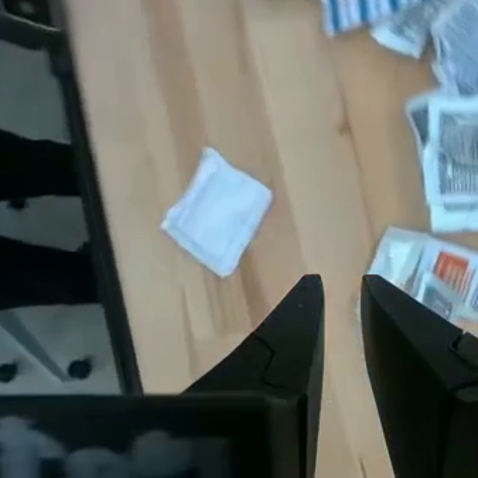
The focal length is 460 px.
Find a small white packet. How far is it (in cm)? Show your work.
Pixel: (214, 218)
Endpoints: (192, 255), (241, 172)
Apparent span = sqrt((241 - 192)**2 + (255 - 172)**2) = 96 px
Real span ~ 6.1 cm
Depth = focal length * real span / apparent span = 460 * 6.1 / 96 = 29.2 cm
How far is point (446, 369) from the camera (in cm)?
6.5
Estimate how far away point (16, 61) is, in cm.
164.4
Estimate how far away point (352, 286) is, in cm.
24.7
